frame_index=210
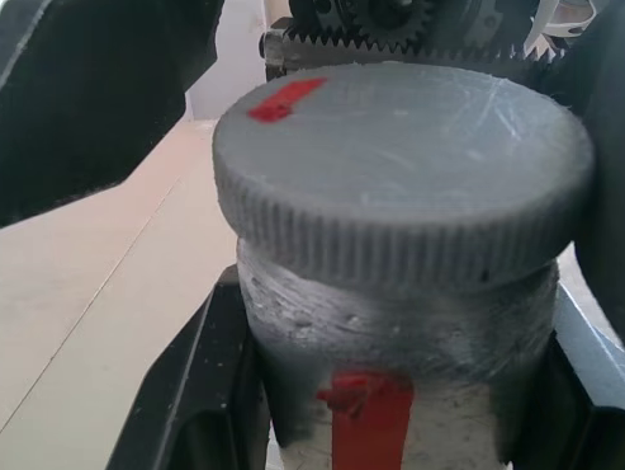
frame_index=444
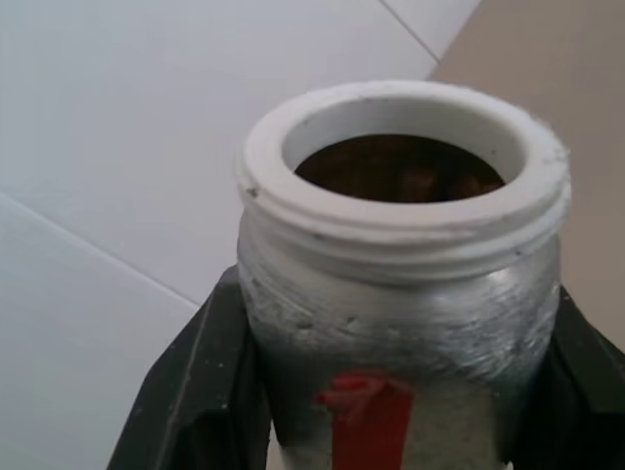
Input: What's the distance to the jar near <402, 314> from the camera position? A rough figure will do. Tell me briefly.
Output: It's about 6 cm away.
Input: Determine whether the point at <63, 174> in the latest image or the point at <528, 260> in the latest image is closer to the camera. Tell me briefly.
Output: It looks like the point at <528, 260> in the latest image is nearer.
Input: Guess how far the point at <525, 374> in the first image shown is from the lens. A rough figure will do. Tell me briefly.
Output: 6 cm or so.
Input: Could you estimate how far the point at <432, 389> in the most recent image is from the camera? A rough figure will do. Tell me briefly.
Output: That's 6 cm.
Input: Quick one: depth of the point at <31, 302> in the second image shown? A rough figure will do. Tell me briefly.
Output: Roughly 54 cm.
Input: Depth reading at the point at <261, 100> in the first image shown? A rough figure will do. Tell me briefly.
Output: 7 cm or so.
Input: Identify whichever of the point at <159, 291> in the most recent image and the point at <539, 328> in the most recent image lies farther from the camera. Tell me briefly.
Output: I think the point at <159, 291> in the most recent image.
